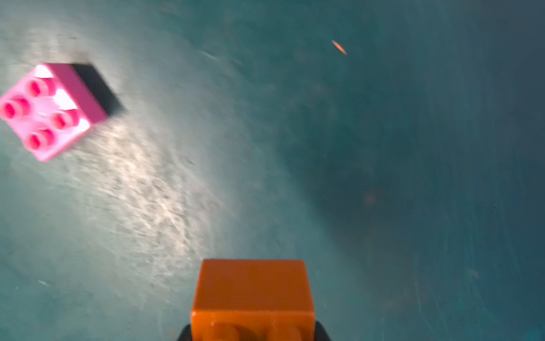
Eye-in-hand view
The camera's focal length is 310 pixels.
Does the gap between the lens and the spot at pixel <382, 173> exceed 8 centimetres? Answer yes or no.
Yes.
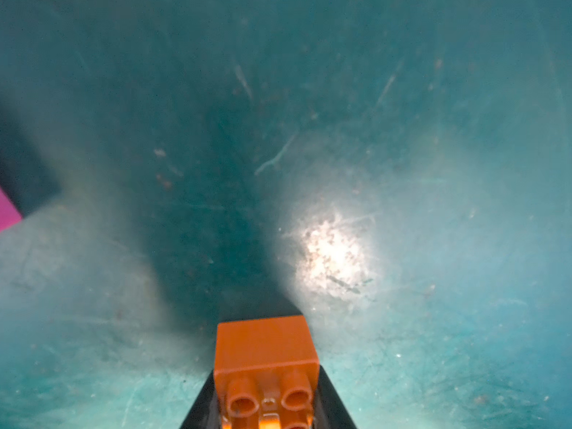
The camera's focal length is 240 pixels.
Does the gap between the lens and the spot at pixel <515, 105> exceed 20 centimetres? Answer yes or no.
No.
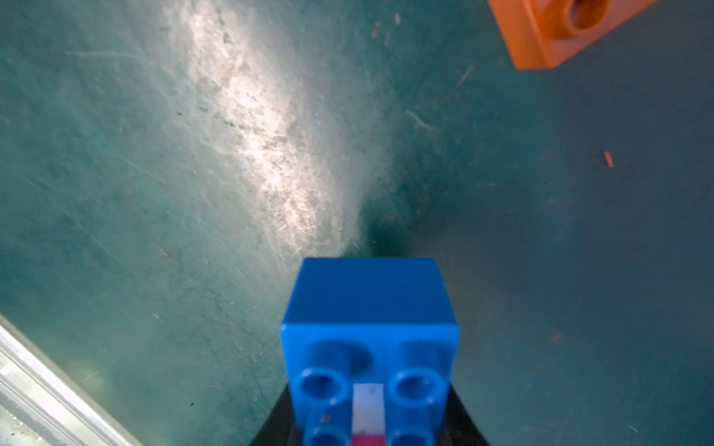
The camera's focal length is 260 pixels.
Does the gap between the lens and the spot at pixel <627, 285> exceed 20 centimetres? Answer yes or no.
No.
